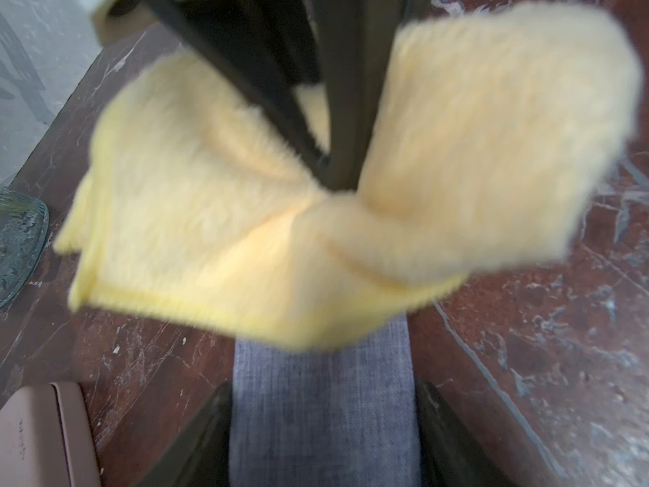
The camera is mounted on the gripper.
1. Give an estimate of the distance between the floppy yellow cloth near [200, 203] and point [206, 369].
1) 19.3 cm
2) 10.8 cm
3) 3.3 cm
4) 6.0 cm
2
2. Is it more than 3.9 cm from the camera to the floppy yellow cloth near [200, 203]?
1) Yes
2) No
1
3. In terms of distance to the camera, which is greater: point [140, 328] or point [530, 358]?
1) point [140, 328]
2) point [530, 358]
1
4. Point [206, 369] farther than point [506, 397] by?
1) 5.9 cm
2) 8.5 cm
1
